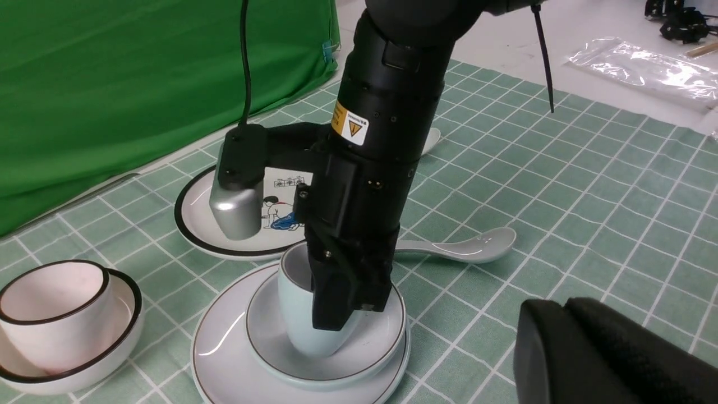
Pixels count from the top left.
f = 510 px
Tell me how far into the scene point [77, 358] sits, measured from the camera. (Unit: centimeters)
Its depth is about 37.9 cm.
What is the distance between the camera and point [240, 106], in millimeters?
Approximately 754 mm.
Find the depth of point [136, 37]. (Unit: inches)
About 23.8 in.
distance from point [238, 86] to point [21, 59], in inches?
Looks like 11.0 in.
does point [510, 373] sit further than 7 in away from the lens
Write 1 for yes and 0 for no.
1
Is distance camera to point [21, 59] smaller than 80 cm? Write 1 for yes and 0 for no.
1
